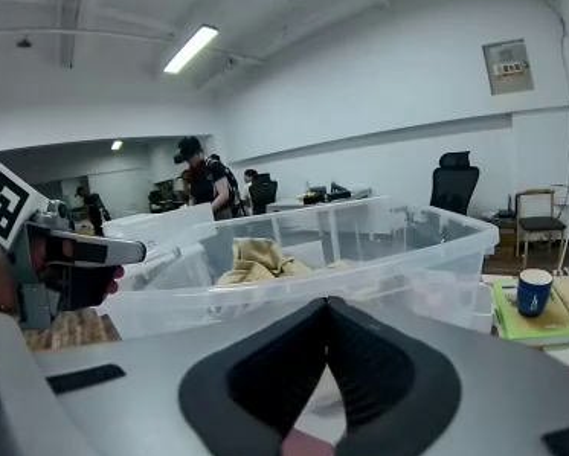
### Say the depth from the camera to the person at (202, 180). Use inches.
Around 74.5 inches

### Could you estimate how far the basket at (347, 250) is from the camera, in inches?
Around 26.4 inches

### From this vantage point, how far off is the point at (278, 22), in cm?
Around 243.4 centimetres

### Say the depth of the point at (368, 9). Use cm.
Around 194.9 centimetres

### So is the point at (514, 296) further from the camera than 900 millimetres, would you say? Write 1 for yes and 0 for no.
0

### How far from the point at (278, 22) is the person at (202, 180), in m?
Around 2.506 metres

